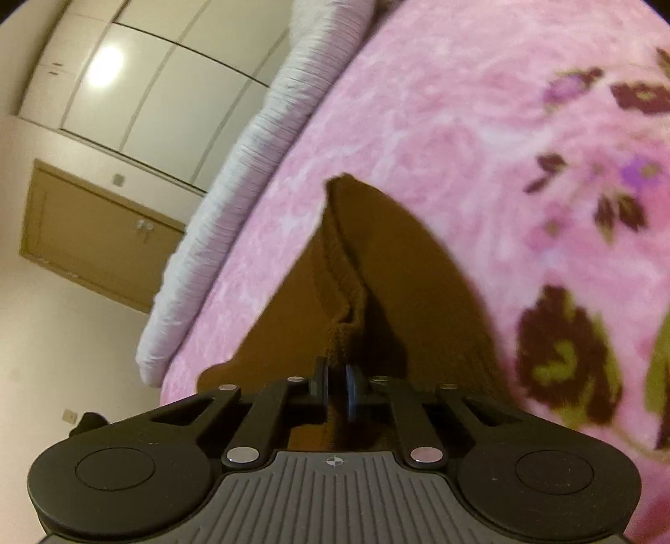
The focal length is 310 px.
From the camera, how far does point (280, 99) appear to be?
644 millimetres

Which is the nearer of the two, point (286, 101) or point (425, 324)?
point (425, 324)

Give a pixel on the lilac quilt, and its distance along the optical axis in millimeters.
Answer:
(418,125), 269 millimeters

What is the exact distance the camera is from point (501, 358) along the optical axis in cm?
12.1

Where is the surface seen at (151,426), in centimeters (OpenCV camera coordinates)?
(-4.4, 3.2, 6.1)

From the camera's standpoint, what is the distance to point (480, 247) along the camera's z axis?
0.156 meters

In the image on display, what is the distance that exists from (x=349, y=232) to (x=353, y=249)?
17 mm

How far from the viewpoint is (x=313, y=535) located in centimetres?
3.7

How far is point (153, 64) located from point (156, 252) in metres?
1.395

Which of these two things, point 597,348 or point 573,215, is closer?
point 597,348

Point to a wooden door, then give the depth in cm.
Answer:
(92, 234), 182.4 cm

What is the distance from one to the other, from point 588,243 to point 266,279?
0.428m

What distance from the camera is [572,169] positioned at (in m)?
0.116

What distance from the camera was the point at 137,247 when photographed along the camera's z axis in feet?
6.564

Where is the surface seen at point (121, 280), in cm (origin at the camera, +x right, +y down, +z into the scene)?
(-170.1, -8.1, 208.5)

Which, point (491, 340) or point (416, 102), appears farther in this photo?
point (416, 102)

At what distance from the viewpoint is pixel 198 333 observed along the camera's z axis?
2.645 feet

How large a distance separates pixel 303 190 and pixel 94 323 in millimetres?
2305

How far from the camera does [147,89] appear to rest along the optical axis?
4.884ft
